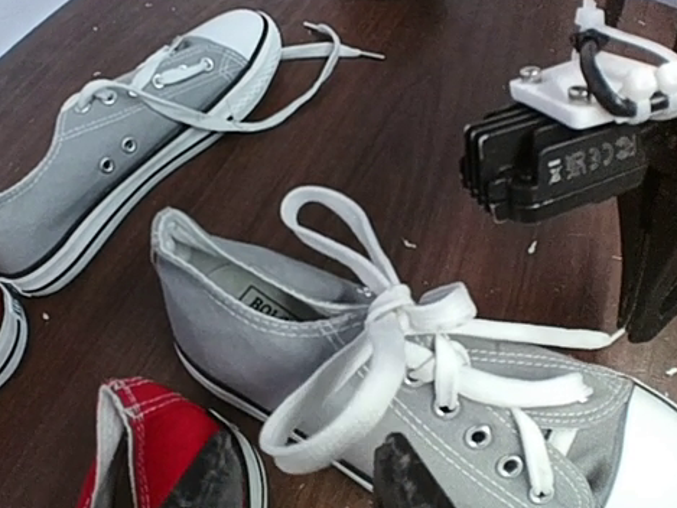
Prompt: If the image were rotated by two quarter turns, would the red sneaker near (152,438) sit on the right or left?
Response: right

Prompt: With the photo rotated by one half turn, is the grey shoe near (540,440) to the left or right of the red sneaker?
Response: left

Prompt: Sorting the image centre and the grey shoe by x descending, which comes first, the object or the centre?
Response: the object

